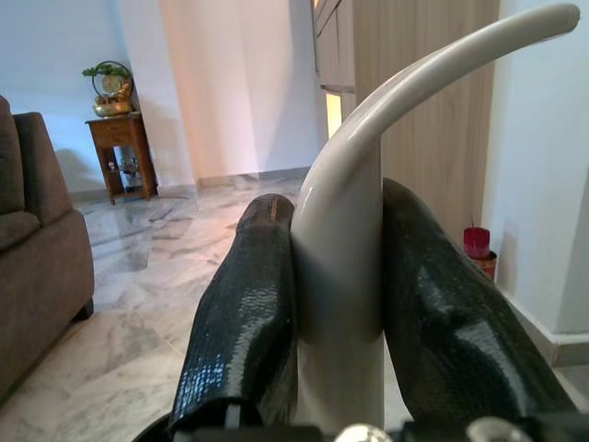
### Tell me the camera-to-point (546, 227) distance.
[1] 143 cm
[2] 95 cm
2

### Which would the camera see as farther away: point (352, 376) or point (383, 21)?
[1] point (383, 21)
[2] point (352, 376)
1

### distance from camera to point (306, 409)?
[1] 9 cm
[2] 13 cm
1

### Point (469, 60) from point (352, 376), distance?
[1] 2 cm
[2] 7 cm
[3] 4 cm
2

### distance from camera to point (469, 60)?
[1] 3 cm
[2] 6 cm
2

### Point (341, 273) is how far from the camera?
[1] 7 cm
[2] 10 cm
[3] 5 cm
1

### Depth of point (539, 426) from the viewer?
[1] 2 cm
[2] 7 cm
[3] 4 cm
2

